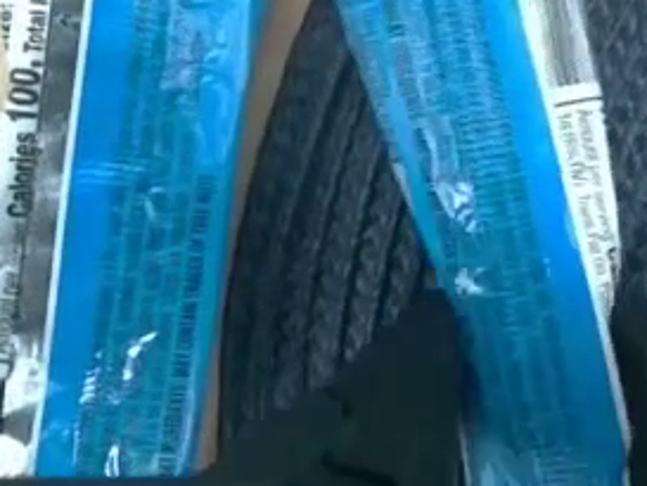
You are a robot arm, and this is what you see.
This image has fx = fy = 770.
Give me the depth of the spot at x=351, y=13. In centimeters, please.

10

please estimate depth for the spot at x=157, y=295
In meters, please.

0.11

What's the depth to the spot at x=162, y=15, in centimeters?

10

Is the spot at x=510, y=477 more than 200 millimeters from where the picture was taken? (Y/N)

N

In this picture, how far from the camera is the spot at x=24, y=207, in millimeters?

106

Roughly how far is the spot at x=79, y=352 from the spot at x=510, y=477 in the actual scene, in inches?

2

